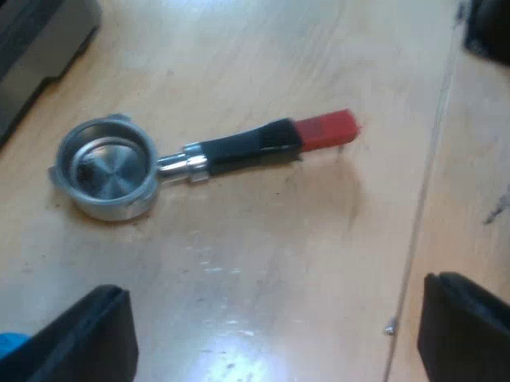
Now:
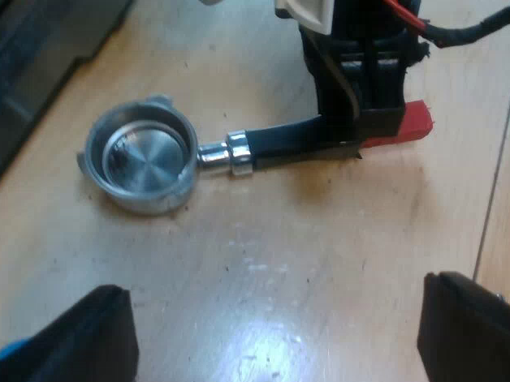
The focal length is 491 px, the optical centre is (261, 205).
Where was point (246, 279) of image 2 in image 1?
[203, 280]
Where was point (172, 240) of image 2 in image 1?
[135, 245]
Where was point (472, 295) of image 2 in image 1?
on the gripper
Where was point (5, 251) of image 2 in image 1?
out of view
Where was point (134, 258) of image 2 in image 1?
[99, 262]
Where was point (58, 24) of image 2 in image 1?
[29, 49]
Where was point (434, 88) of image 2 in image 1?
[369, 111]
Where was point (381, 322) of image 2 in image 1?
[323, 316]
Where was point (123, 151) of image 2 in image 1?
[90, 164]
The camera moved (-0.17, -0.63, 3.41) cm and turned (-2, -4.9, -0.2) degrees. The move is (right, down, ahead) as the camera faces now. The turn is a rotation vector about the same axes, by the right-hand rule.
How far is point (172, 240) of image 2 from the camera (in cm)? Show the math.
Match in image 1: (135, 245)
Lens distortion: small
With the camera's turn undone = (135, 245) rotated by (2, 4.9, 0.2) degrees = (179, 227)
Disparity in y = 227 - 240 = -13 px
Pixels from centre = 227 - 205 = 22 px
Depth = (focal length × move down - pixels from centre × move ahead) / disparity = (491 × (-0.63) - 22 × 3.41) / (-13) = (-309.33 - 75.02) / (-13) = -384.35 / (-13) = 29.6 cm
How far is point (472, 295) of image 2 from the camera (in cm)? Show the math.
Match in image 1: it moves with the camera, so can't triangulate
Depth by eye ≈ 10.0 cm
